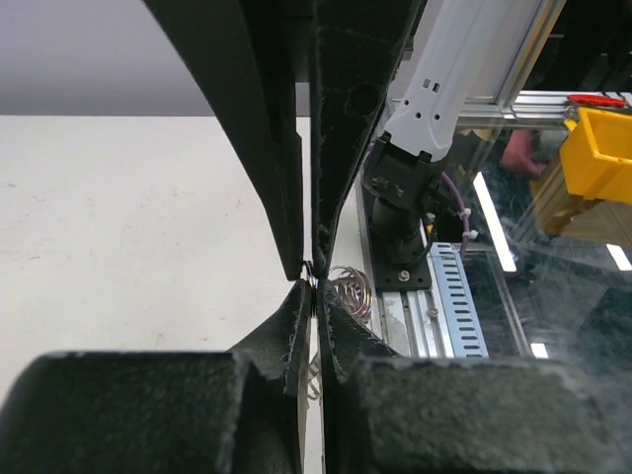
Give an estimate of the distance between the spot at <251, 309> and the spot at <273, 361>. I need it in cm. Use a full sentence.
The real-world distance between the spot at <251, 309> and the spot at <273, 361> is approximately 38.4 cm.
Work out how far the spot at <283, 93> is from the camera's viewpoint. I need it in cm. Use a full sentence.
The distance between the lens and the spot at <283, 93> is 11.5 cm.
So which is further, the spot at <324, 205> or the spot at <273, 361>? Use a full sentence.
As for the spot at <324, 205> and the spot at <273, 361>, the farther away is the spot at <324, 205>.
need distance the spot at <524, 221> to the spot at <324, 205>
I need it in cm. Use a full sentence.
The actual distance between the spot at <524, 221> and the spot at <324, 205> is close to 51.2 cm.
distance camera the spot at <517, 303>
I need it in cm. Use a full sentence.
The range from the camera to the spot at <517, 303> is 46.5 cm.
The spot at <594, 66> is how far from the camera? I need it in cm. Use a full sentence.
The spot at <594, 66> is at a depth of 177.7 cm.
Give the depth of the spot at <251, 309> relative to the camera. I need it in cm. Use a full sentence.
The scene depth at the spot at <251, 309> is 44.7 cm.
